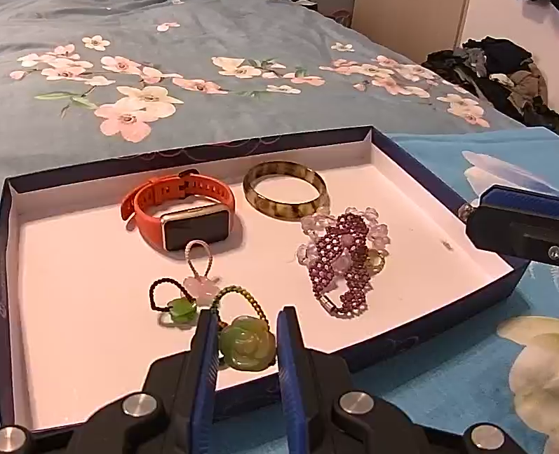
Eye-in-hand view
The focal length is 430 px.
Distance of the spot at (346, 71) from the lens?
approx. 34.7 in
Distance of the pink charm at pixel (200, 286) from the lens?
approx. 9.1 in
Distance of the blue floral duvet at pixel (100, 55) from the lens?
approx. 28.4 in
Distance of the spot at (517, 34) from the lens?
approx. 60.2 in
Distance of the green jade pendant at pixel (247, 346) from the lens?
approx. 4.8 in
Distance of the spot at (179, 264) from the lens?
approx. 9.9 in
